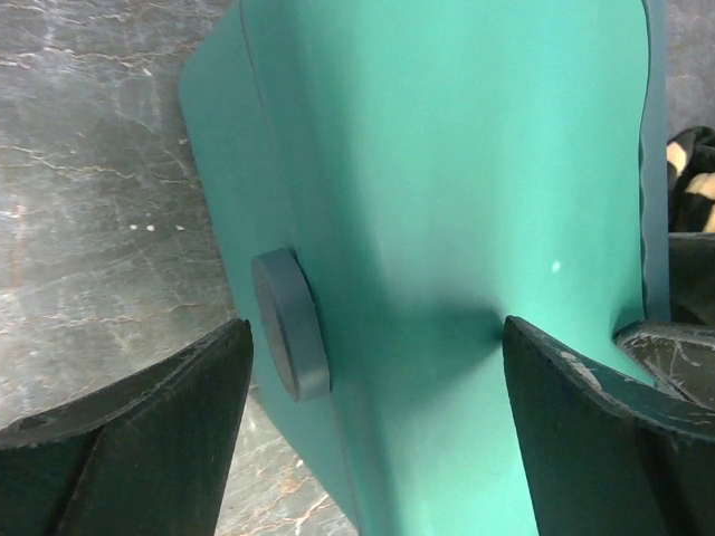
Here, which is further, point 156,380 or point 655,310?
point 655,310

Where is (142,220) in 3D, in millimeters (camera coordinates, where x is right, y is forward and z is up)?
(-103, 236, 23)

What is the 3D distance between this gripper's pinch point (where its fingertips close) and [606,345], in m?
0.09

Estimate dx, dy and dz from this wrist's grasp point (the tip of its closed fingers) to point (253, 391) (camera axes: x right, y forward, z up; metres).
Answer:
(-0.064, 0.127, -0.051)

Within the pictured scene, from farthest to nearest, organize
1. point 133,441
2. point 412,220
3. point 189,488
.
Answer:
point 412,220 > point 189,488 > point 133,441

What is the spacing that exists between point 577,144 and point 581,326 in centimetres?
6.3

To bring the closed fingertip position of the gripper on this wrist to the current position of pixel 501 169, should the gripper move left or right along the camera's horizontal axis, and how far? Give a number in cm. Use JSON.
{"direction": "right", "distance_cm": 3.6}

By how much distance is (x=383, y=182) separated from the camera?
11.9cm

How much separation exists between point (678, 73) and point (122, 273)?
1.657 feet

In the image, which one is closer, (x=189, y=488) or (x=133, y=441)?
(x=133, y=441)

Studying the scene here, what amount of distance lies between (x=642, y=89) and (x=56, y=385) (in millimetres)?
275

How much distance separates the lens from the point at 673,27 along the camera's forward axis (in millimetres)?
430

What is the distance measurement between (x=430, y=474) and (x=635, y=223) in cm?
11.9

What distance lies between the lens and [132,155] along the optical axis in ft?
0.75

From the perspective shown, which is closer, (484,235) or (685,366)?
(484,235)

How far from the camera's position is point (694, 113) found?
18.46 inches

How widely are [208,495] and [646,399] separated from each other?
0.10 metres

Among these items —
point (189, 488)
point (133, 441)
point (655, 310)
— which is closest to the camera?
point (133, 441)

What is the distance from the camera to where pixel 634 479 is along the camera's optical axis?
0.228ft

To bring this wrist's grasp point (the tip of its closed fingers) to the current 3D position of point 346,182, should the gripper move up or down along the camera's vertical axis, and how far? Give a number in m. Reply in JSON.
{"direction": "up", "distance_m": 0.040}

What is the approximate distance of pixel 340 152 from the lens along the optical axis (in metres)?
0.12

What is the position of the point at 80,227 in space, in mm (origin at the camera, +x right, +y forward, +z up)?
(-125, 224, 18)

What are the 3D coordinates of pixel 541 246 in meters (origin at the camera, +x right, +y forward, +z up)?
(0.058, 0.150, 0.007)

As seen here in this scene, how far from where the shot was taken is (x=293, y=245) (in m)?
0.14

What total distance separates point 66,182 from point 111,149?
0.02m

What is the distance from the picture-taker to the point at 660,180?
182 millimetres

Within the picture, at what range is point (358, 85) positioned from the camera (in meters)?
0.11
